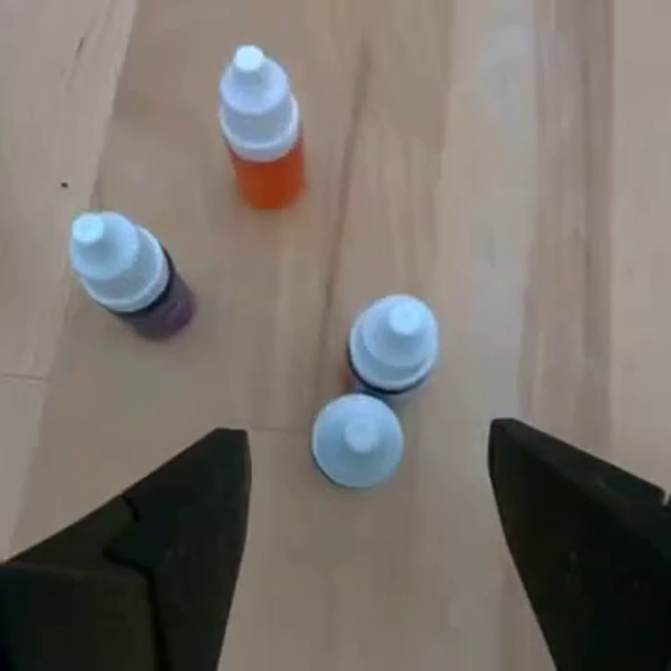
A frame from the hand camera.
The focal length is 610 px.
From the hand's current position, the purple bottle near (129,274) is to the left.
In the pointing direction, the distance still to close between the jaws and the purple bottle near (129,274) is 0.021 m.
